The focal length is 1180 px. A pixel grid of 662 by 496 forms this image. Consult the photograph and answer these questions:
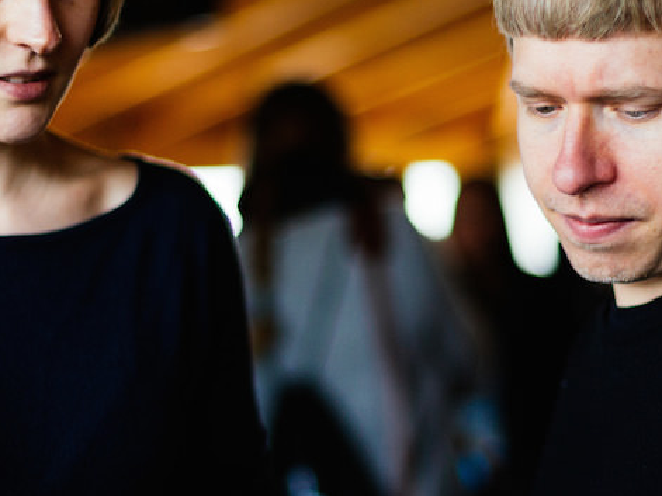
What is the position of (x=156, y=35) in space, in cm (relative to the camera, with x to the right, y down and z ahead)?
(-63, -77, 440)

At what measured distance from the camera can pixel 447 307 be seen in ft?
7.90

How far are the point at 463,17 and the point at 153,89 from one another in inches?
106

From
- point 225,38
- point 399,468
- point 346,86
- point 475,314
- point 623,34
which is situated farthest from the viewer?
point 346,86

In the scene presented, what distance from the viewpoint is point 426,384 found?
2.36 meters

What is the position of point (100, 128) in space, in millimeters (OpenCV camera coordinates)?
(-1992, -1027, 10396)

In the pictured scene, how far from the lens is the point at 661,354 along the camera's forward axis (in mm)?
1088

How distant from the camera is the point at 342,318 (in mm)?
2312

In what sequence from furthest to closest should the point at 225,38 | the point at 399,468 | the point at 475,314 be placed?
the point at 225,38, the point at 475,314, the point at 399,468

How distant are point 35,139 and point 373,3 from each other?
8012mm

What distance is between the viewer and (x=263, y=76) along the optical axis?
9.76m

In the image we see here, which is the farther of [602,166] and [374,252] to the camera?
[374,252]

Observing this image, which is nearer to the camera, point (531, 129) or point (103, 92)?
point (531, 129)

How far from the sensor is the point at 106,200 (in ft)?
4.20

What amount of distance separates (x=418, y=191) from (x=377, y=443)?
11587 millimetres

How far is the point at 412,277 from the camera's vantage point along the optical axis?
236 cm

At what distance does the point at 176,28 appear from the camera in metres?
4.30

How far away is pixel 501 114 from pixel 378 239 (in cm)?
1113

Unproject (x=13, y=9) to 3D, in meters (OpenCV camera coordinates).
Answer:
(-0.29, -0.22, 1.10)

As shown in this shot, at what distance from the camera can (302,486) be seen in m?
2.22

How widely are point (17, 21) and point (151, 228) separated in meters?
0.27

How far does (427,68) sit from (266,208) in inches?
362
